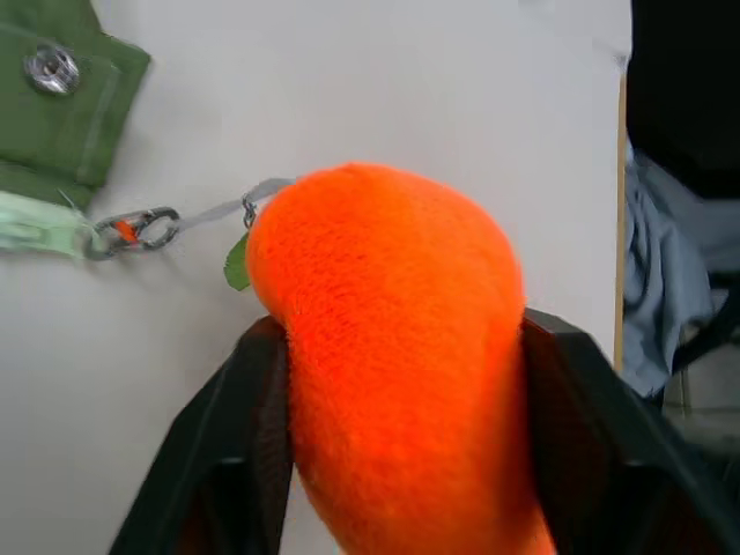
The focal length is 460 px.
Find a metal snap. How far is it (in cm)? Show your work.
Location: (52, 72)
Edge pixels: (37, 51), (71, 92)
Size in pixels = √((71 − 37)² + (92 − 51)²) = 53 px
Real size ≈ 1.6 cm
Depth = focal length × real size / size in pixels = 460 × 1.6 / 53 = 13.9 cm
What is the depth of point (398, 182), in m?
0.085
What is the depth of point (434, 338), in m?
0.071
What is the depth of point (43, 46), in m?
0.145
